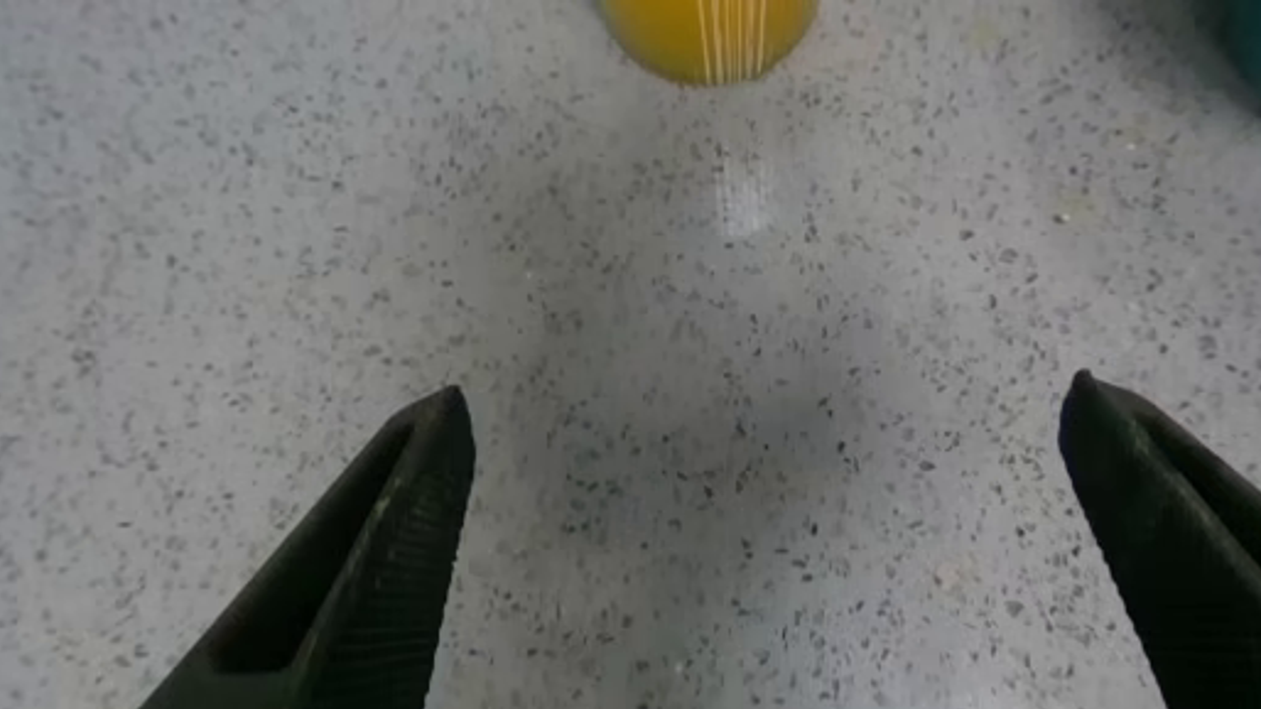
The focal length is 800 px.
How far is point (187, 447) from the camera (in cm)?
24.5
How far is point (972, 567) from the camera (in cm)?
22.8
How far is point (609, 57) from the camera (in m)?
0.26
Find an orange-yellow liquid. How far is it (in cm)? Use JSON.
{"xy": [705, 40], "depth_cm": 23.3}
